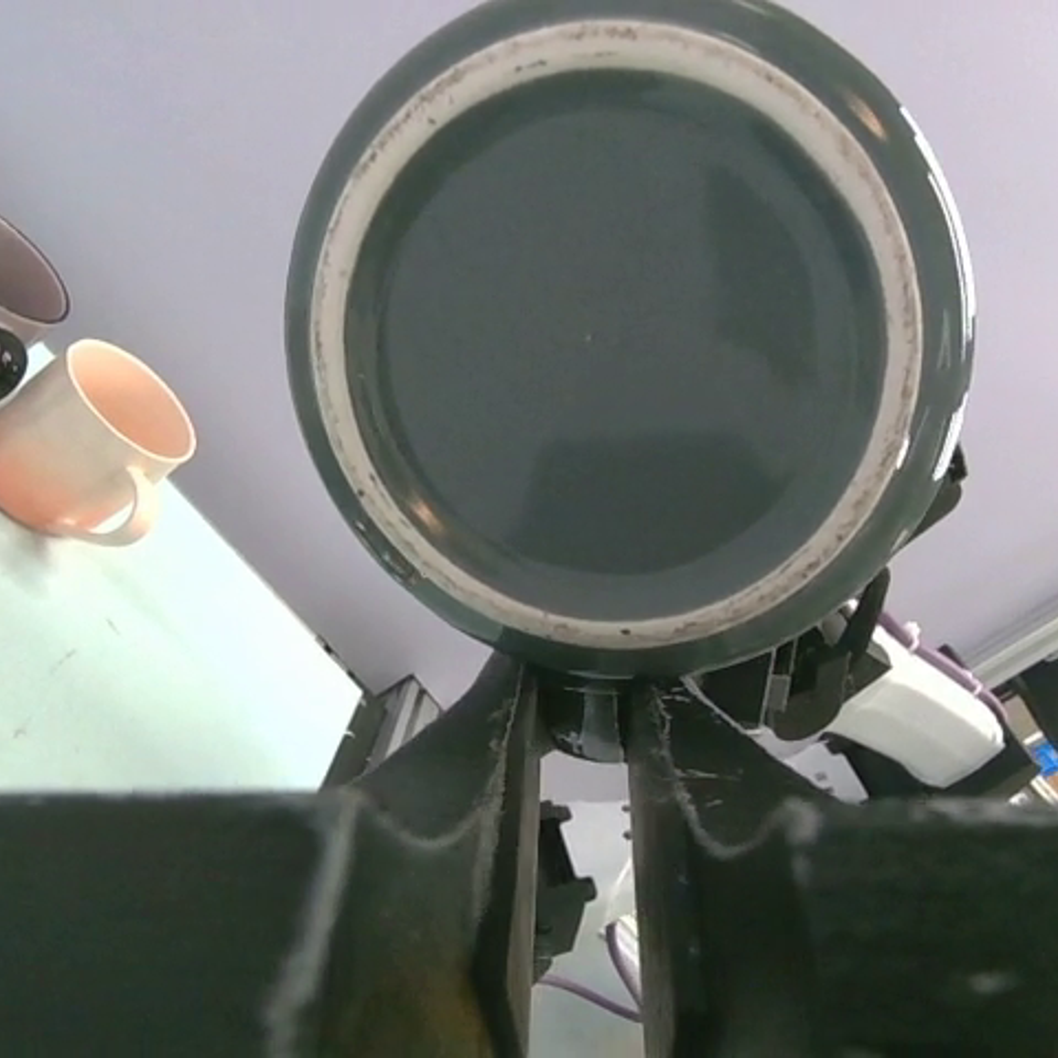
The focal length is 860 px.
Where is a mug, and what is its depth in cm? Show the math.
Pixel: (73, 457)
Opposite edges: (22, 522), (162, 381)
Size in the image = √((162 - 22)² + (522 - 381)²) = 199 px
Real size ≈ 11.6 cm
Depth = focal length · real size / size in the image = 860 · 11.6 / 199 = 50.1 cm
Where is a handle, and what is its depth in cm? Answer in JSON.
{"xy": [9, 364], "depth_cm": 45.5}
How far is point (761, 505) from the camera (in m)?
0.11
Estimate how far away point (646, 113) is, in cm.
10.3
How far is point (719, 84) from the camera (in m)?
0.10
